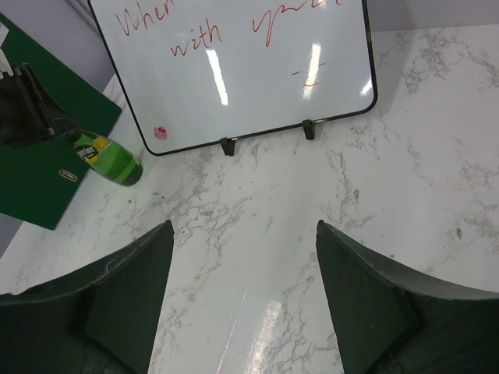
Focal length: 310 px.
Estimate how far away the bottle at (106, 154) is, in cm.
55.1
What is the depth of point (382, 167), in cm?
43.2
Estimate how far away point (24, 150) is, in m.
0.574
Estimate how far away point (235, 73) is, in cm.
48.1
